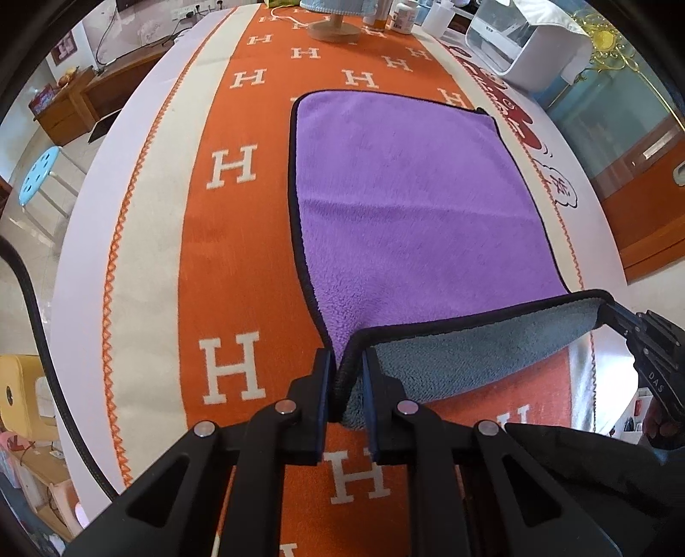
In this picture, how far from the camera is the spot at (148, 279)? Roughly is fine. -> Roughly 7 in.
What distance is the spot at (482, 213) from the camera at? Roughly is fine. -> Roughly 9 in.
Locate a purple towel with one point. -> (411, 206)
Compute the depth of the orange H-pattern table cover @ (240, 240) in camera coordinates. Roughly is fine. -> Roughly 7 in.
